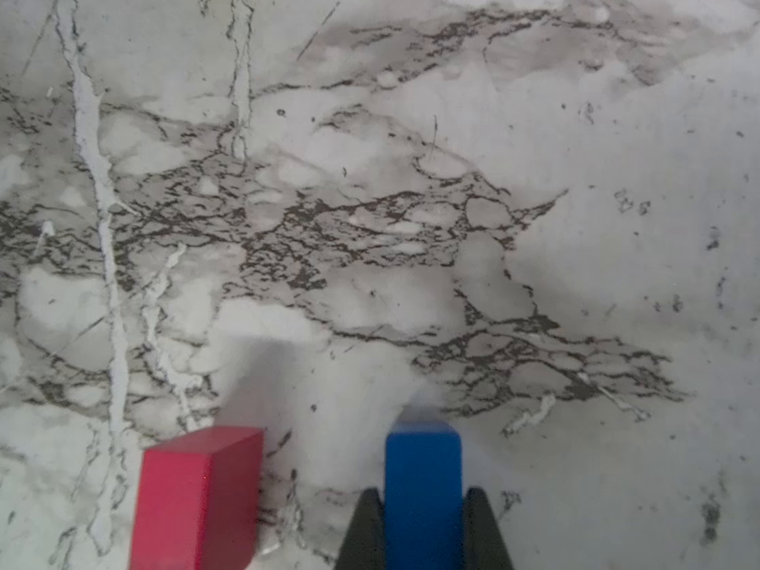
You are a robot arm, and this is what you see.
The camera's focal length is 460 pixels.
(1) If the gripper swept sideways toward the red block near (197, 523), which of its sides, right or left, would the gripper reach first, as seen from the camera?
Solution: right
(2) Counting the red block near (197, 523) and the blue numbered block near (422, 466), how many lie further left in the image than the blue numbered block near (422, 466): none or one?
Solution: one
